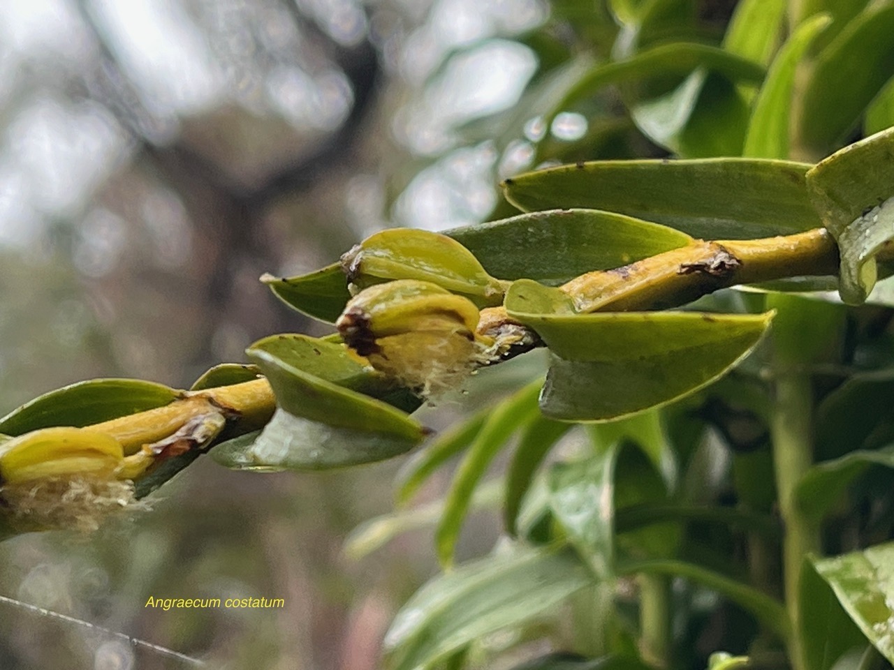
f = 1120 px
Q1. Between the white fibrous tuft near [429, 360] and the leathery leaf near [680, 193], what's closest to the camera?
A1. Of the two, the white fibrous tuft near [429, 360] and the leathery leaf near [680, 193], the one nearest the camera is the white fibrous tuft.

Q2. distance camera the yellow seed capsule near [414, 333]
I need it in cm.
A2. Along the camera's viewing axis, the yellow seed capsule near [414, 333] is 7.5 cm out.

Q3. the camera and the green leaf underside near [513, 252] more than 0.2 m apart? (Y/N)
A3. N

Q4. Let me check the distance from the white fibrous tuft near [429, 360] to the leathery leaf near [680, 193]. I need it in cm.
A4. From the white fibrous tuft near [429, 360] to the leathery leaf near [680, 193] it is 3.5 cm.

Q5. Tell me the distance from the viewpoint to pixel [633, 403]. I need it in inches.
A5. Pixel [633, 403] has a depth from the camera of 3.2 in.

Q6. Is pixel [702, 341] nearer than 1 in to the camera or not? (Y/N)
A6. N

